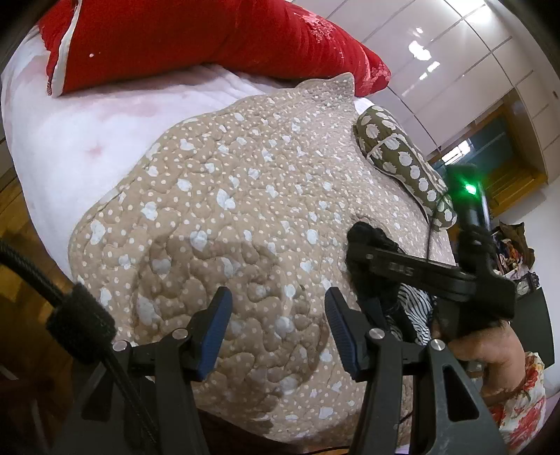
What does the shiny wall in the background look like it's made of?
It looks like it's made of glossy tiles.

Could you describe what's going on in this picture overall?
A gripper with dark jaws is held over a bed-like surface with a patterned, beige-brown cover. Red and patterned cushions lie along the far side, and a hand is visible at the right near a dark device. Shiny tiles cover the wall in the background.

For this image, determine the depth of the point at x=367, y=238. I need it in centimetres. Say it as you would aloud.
twenty-one centimetres

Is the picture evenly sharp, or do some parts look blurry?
Some parts look blurry

